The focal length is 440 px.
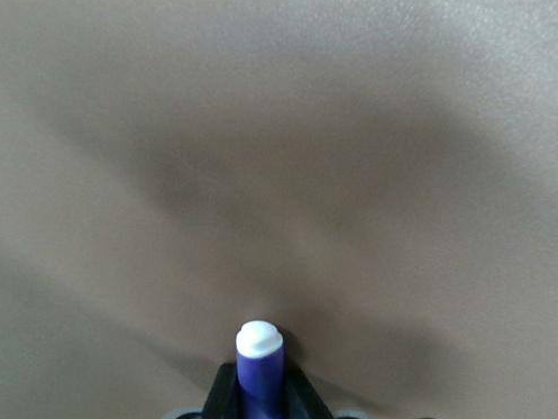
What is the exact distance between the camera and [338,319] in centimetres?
13.7

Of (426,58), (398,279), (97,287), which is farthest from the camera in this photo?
(97,287)

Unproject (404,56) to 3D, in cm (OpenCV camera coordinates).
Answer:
(3.1, -3.8, 10.8)

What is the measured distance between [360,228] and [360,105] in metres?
0.04

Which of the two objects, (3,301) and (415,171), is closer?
(415,171)

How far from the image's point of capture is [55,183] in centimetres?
13.9

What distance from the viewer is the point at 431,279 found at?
0.13 metres

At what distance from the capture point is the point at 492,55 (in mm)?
104

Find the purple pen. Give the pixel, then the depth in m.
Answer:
(261,348), 0.133 m

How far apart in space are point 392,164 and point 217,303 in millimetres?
72

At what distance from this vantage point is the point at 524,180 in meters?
0.11

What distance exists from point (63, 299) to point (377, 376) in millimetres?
113

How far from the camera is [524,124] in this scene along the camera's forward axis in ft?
0.35

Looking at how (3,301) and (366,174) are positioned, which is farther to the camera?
(3,301)

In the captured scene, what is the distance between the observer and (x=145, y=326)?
0.15 metres

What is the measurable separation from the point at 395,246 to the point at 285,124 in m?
0.05

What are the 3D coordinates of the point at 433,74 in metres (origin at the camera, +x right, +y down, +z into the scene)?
(0.039, -0.033, 0.108)

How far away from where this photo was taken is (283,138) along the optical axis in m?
0.12
